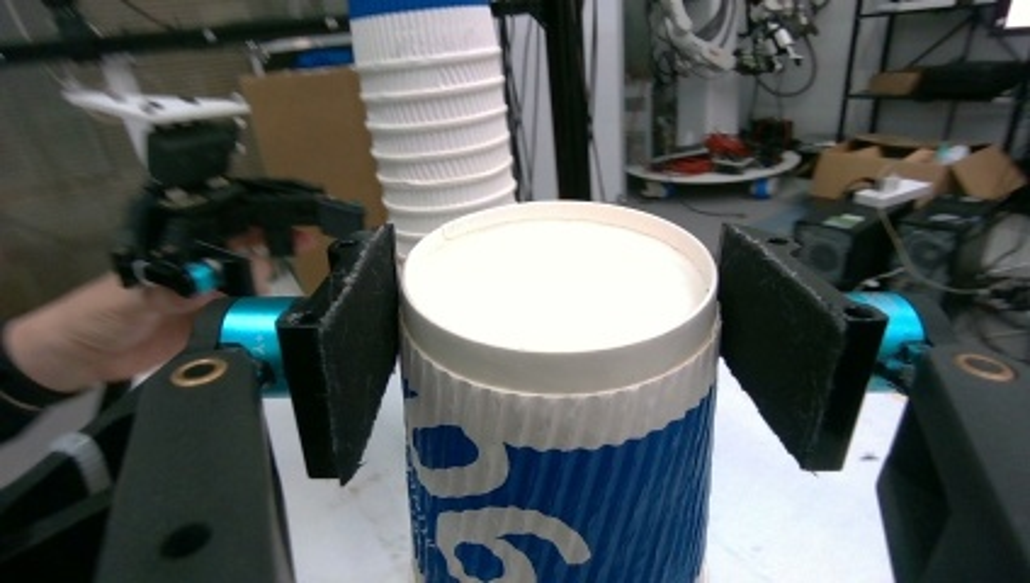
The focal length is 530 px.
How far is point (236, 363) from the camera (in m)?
0.071
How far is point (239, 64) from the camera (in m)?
2.074
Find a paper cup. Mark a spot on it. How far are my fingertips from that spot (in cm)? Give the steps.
Where the fingertips would meet: pixel (557, 321), depth ≈ 11.2 cm
Paper cup: pixel (559, 314), depth ≈ 8.5 cm
Forward = object depth − fingertip depth = 8.5 − 11.2 = -2.7 cm
Right of the fingertips ≈ -0.2 cm
Down from the fingertips ≈ -0.3 cm
Distance = √(forward² + right² + down²) = √((-2.7)² + (-0.2)² + (-0.3)²) = 2.7 cm
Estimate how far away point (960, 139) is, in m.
2.625
